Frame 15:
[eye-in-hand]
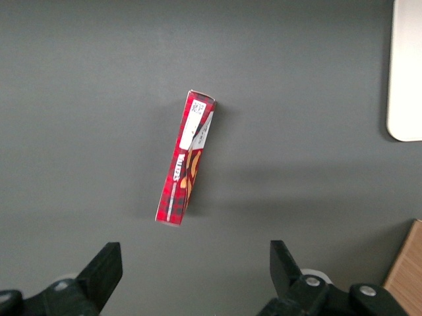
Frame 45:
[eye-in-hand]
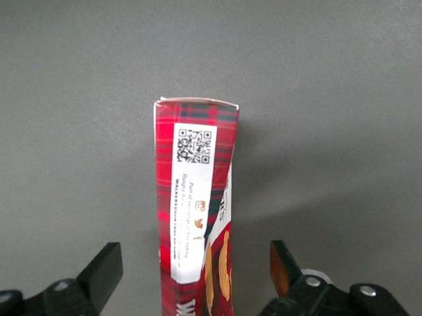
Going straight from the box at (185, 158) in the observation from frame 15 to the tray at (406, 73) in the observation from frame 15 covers 16 inches.
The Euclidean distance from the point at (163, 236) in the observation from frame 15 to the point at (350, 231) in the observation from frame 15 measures 15 inches.
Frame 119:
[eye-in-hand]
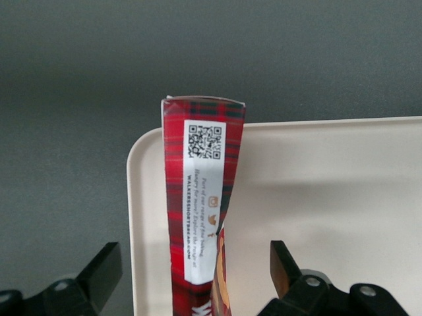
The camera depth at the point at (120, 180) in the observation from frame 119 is 9 inches.
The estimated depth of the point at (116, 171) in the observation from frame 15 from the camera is 20 inches.
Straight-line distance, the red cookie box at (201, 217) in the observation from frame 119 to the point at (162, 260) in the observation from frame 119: 5 inches.
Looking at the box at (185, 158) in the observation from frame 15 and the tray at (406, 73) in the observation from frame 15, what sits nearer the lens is the box.
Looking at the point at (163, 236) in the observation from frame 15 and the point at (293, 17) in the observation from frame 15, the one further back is the point at (163, 236) in the observation from frame 15.
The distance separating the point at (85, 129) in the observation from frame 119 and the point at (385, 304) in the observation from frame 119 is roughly 9 inches.
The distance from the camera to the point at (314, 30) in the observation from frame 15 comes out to 17 inches.
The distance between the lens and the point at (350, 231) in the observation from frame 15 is 20 inches.
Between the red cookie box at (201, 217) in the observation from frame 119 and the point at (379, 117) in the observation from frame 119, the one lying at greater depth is the point at (379, 117) in the observation from frame 119.
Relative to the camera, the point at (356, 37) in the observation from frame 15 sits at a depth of 17 inches.
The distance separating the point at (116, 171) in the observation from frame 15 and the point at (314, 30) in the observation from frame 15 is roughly 18 inches.
